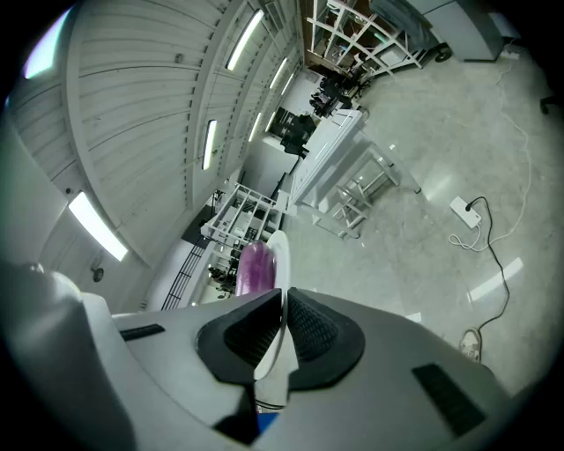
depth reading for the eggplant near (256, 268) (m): 0.16
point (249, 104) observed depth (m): 3.31
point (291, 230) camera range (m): 3.16
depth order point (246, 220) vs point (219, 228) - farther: point (246, 220)
